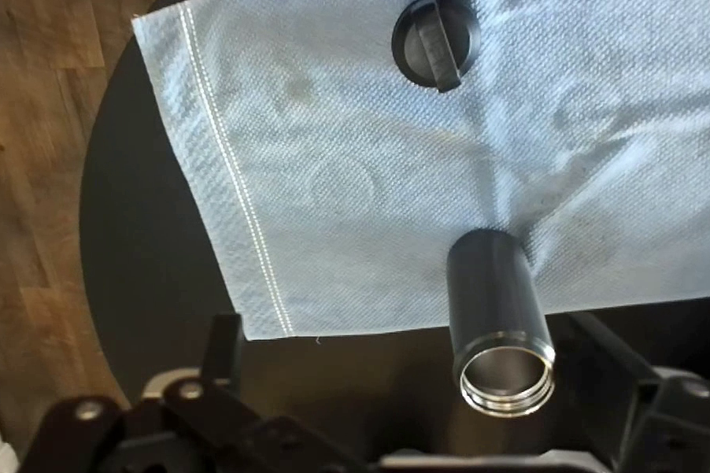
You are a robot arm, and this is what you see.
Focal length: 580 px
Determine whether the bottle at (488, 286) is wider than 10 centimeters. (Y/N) N.
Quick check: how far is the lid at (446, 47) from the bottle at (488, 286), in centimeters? 21.4
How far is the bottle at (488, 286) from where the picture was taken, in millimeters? 537
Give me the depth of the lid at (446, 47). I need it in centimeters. 47.1
